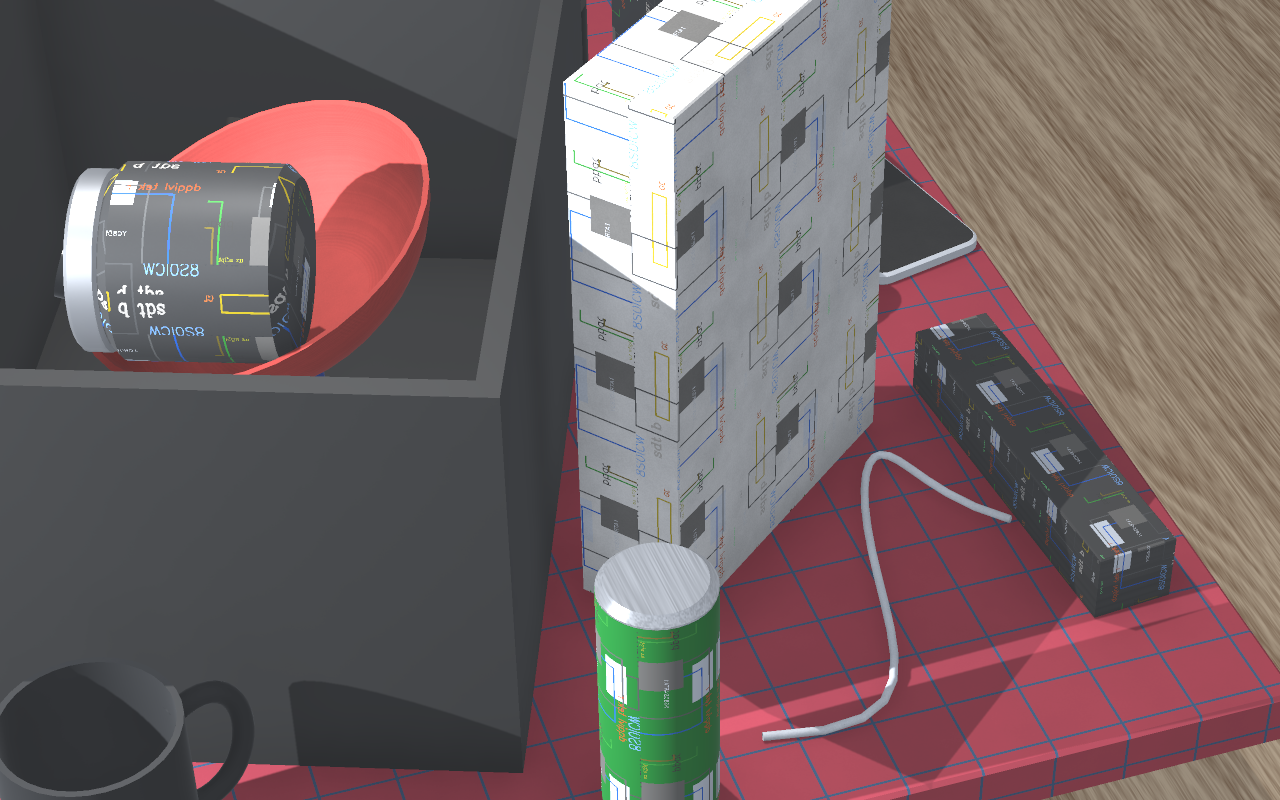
<question>How far does the box @ [723, 266] lie from the point of view of this shot, in centimetres?</question>
<answer>127 centimetres</answer>
<question>What depth would a depth sensor at the camera report for the can @ [658, 674], in centimetres?</question>
<answer>120 centimetres</answer>
<question>Need to know the nearer one: the jar @ [190, 261] or the point at [555, 456].</question>
<answer>the jar @ [190, 261]</answer>
<question>For this image, determine the depth of the mug @ [113, 735]. I need it in centimetres.</question>
<answer>124 centimetres</answer>
<question>Work out whether the point at [663, 768] or the point at [30, 340] is the more distant one.</question>
<answer>the point at [30, 340]</answer>
<question>Tell me the distance from the viewpoint to the point at [823, 433]. I need it in centimetres.</question>
<answer>143 centimetres</answer>
<question>Let me know whether the point at [320, 102] is farther from the camera than 70 centimetres. Answer yes or no.</question>
<answer>yes</answer>
